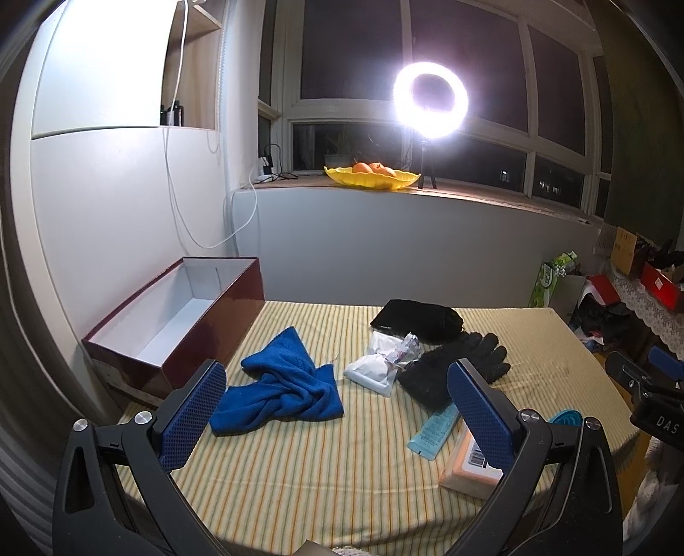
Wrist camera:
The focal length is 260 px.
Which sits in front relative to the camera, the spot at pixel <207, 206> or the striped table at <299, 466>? The striped table at <299, 466> sits closer.
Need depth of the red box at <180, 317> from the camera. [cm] Somewhere near 46.9 cm.
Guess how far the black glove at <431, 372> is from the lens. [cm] Around 32.7 cm.
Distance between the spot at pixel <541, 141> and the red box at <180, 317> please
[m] My estimate is 2.136 m.
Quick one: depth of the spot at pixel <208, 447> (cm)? Somewhere near 23.6 cm.
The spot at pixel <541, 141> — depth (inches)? I'd estimate 47.1 in.
